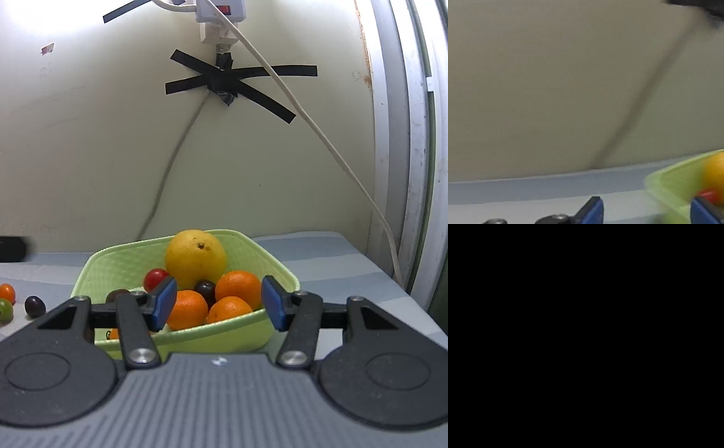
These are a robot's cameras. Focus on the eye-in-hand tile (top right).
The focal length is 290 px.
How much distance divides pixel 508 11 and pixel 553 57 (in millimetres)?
87

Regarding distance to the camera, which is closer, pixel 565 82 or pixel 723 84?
pixel 565 82

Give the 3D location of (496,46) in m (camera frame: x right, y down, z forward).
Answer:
(-0.119, -0.085, 0.356)

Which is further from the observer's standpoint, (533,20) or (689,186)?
(533,20)

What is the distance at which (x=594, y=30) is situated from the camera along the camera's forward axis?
37.5 cm

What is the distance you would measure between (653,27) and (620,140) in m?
0.177

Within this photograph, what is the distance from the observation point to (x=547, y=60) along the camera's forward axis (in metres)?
0.376

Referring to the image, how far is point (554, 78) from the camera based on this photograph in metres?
0.385

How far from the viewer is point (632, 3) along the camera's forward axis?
373 mm

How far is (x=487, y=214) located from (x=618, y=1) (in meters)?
0.319

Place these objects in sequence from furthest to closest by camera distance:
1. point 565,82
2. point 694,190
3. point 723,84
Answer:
point 723,84, point 565,82, point 694,190

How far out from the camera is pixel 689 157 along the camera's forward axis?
466 mm

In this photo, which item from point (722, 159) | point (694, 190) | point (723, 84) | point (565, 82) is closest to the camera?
point (722, 159)

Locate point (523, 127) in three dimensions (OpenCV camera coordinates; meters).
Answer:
(-0.088, 0.020, 0.396)

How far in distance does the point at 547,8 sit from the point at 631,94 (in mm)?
172

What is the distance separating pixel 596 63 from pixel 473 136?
200mm

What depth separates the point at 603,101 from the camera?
40.9cm

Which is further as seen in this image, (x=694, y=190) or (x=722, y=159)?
(x=694, y=190)

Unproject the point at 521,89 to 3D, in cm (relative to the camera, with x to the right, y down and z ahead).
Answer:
(-8.8, -3.1, 38.0)

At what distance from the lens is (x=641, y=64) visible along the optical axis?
40.4cm

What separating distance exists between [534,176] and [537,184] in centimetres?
2.9

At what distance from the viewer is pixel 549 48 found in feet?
1.217

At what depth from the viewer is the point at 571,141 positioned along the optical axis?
417mm
